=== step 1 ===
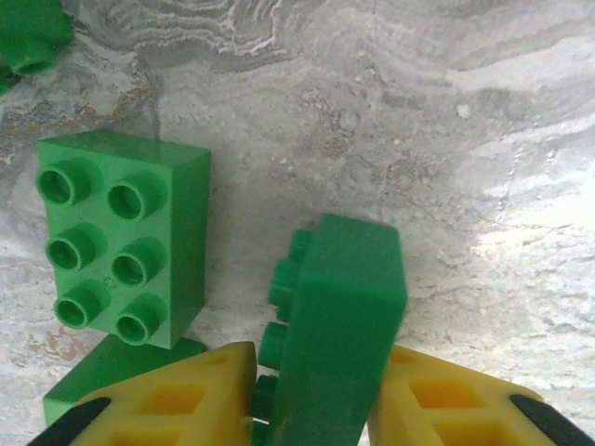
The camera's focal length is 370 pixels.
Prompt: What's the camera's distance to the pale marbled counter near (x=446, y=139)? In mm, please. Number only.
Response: 79

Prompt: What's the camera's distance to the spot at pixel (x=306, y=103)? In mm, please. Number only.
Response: 82

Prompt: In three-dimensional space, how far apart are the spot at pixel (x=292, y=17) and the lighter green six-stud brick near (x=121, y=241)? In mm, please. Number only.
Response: 62

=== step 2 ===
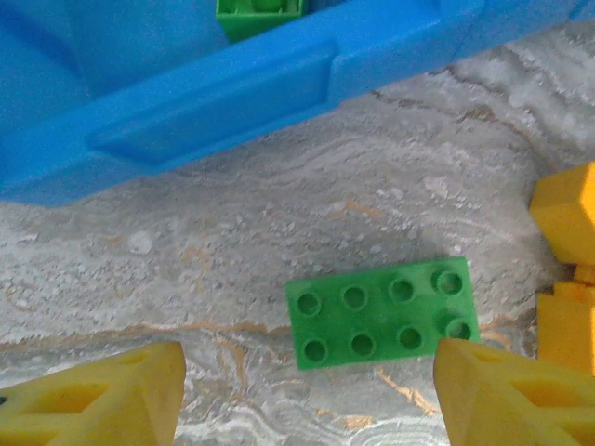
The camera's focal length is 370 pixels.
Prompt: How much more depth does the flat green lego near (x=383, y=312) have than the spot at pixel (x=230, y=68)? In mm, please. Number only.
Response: 27

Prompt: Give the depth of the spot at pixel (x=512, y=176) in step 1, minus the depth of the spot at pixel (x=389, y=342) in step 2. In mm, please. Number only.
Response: -44

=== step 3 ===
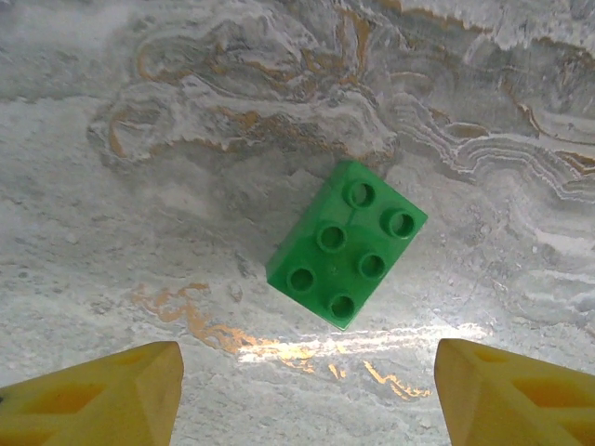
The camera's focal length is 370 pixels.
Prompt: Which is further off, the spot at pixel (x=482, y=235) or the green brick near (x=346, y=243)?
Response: spot at pixel (x=482, y=235)

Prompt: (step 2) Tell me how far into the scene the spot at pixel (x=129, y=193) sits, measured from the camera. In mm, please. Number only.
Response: 158

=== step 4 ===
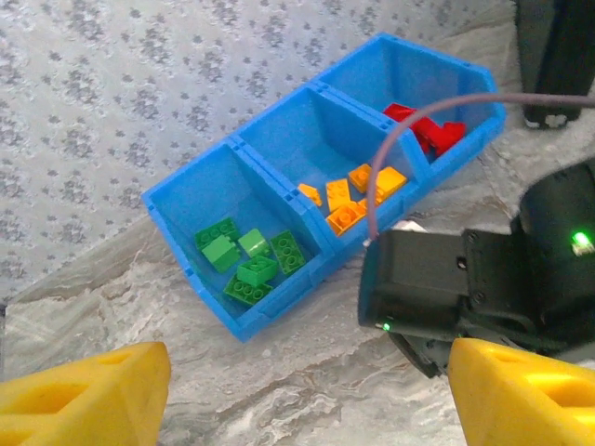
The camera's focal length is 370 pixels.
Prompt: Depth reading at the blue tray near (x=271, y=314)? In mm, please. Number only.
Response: 443

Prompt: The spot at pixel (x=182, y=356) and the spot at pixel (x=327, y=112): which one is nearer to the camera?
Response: spot at pixel (x=182, y=356)

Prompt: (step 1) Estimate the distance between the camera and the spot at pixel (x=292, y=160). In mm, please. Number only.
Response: 87

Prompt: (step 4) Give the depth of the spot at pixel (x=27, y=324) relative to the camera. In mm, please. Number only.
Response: 579

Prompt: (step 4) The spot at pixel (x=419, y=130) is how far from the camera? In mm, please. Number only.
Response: 529

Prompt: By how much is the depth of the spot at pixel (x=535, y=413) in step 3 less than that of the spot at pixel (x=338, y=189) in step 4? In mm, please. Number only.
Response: 480

